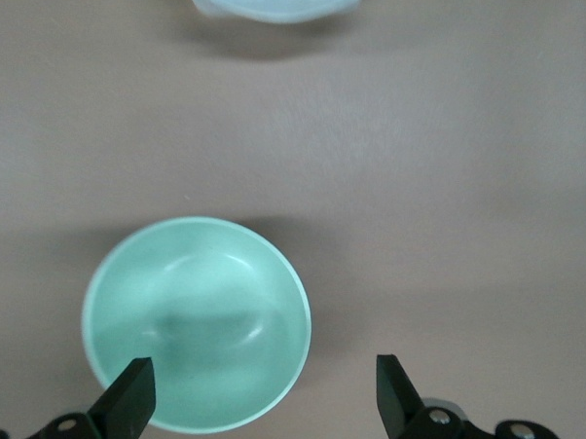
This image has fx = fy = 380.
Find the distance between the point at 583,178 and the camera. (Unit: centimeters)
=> 27.0
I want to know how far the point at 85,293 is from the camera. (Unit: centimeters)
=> 26.3
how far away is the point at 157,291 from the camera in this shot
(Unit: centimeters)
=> 25.6
